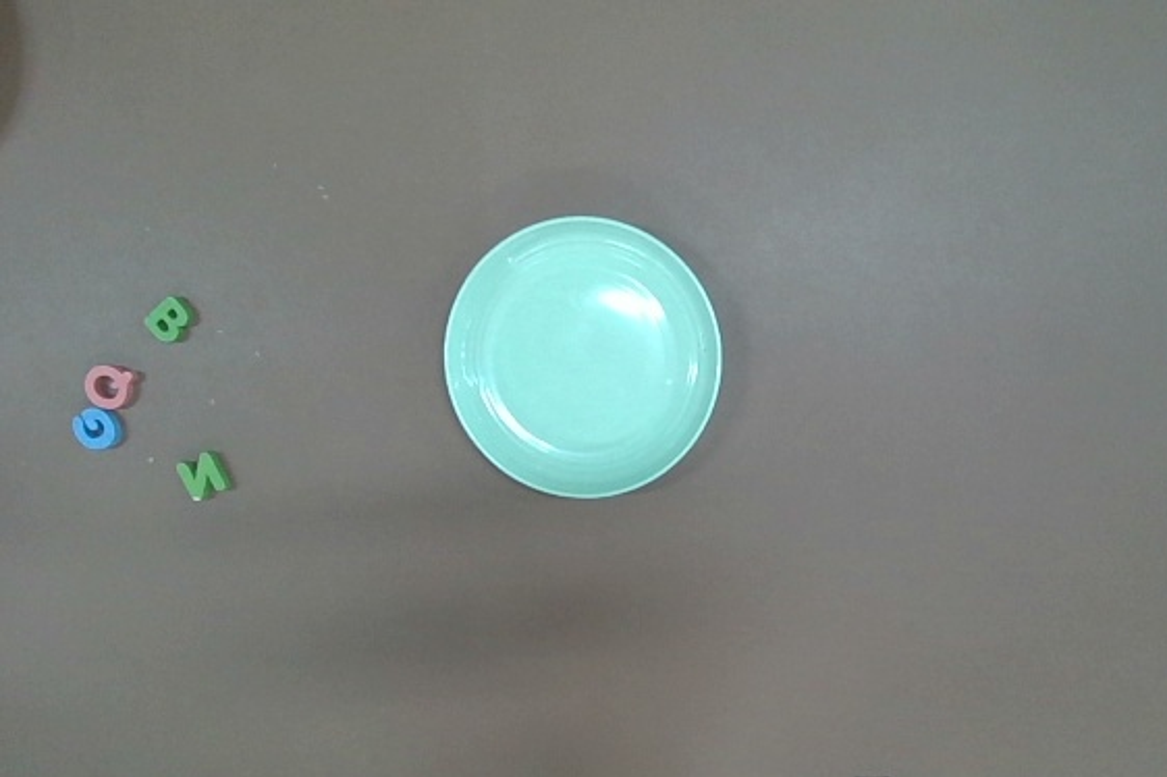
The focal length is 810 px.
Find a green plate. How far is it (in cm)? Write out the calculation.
Position in the image: (582, 358)
Edges: (582, 217), (582, 497)
Size in pixels = 497 - 217 = 280 px
Real size ≈ 20.0 cm
Distance from the camera = focal length · real size / size in pixels = 810 · 20.0 / 280 = 57.9 cm
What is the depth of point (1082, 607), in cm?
62.7
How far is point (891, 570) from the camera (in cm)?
62.5
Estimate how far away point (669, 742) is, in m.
0.656
